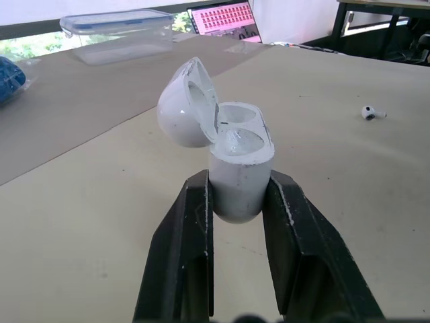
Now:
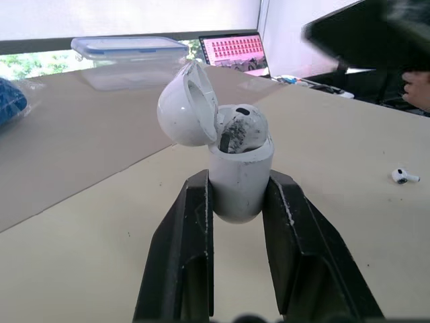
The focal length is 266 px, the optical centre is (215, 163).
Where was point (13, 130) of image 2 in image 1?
[17, 103]
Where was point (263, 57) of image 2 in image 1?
[254, 25]
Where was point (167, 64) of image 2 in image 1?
[154, 35]
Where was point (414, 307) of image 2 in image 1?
[360, 205]
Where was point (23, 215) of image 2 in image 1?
[34, 163]
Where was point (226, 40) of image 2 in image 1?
[215, 10]
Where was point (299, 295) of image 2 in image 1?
on the gripper
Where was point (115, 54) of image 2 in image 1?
[102, 28]
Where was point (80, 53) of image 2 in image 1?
[70, 30]
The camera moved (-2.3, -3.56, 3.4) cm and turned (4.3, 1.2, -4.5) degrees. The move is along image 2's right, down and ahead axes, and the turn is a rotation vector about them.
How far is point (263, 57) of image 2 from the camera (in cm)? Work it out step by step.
Match in image 1: (254, 25)
Lens distortion: small
Without the rotation = (254, 25) rotated by (-4.3, -1.2, 4.5) degrees = (257, 53)
Parallax in x = 257 - 263 = -6 px, too small to triangulate
Estimated depth: about 113.8 cm
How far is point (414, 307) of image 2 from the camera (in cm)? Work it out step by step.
Match in image 1: (360, 205)
Lens distortion: small
Without the rotation = (360, 205) rotated by (-4.3, -1.2, 4.5) degrees = (351, 236)
Parallax in y = 236 - 307 = -71 px
Pixels from centre = 236 - 163 = 73 px
Depth = (focal length * move down - pixels from centre * move ahead) / parallax = (266 * (-3.56) - 73 * 3.4) / (-71) = (-946.96 - 248.2) / (-71) = -1195.16 / (-71) = 16.8 cm
